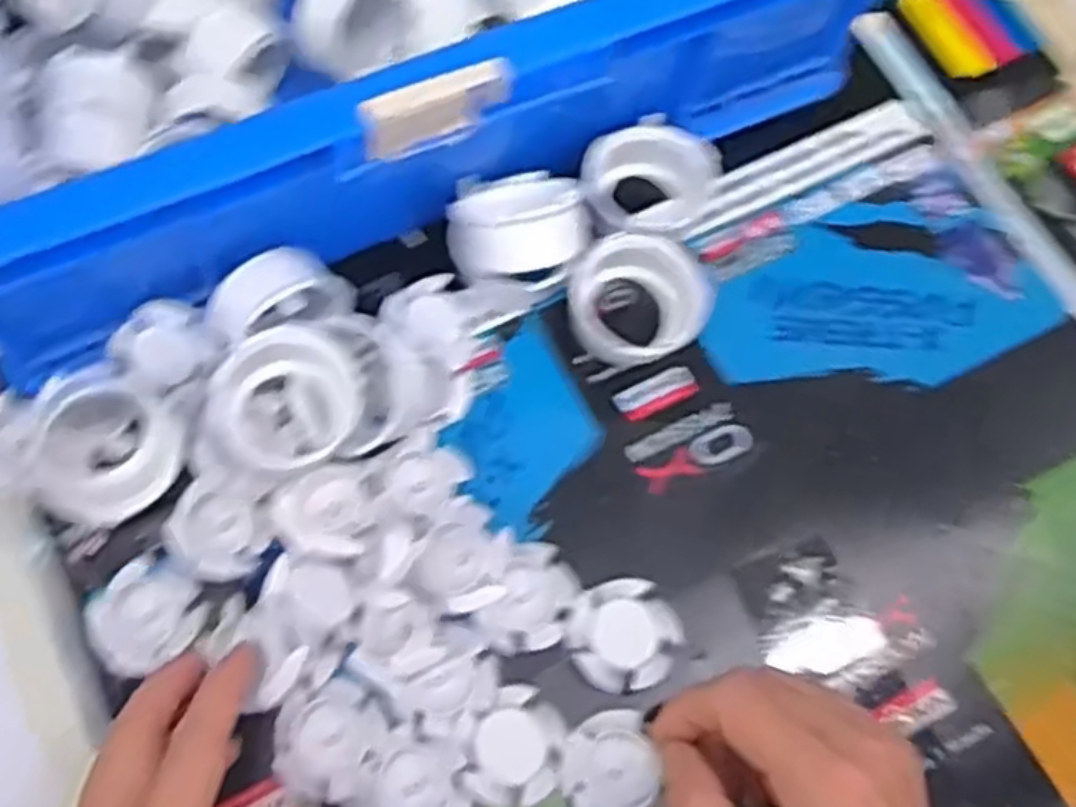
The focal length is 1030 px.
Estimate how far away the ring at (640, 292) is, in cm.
44.5
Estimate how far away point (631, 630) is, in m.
0.390
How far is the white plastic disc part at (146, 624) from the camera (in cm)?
39.6
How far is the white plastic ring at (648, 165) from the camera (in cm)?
46.3
